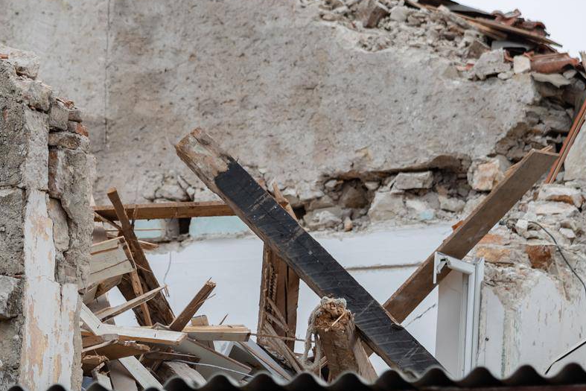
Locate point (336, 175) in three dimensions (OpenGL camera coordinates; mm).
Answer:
(376, 172, -23230)

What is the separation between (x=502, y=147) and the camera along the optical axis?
22030 millimetres

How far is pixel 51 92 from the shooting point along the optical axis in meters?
14.8

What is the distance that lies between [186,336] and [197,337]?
200mm

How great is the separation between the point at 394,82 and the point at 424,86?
0.39 m

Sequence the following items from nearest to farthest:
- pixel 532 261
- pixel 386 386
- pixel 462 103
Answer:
1. pixel 386 386
2. pixel 532 261
3. pixel 462 103

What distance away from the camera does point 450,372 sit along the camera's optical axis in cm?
1752

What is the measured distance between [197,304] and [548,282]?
238cm

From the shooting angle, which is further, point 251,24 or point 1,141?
point 251,24

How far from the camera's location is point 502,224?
19.3 meters

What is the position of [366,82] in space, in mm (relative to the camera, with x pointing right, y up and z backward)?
(633, 972, -23290)

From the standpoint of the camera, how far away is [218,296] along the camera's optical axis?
22891 mm

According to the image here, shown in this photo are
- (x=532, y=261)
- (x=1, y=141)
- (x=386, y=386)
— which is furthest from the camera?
(x=532, y=261)

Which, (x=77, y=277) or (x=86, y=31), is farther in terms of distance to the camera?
(x=86, y=31)

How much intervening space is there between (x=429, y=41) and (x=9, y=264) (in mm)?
9870

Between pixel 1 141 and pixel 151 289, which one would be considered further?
pixel 151 289

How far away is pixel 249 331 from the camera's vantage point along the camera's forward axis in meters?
18.3

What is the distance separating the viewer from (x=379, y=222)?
22541mm

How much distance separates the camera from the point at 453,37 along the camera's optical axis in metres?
23.3

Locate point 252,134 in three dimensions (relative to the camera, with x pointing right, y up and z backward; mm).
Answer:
(-364, 542, -24069)

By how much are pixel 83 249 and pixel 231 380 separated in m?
6.19

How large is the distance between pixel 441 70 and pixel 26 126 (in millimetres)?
8852

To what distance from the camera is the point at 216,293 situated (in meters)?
23.0
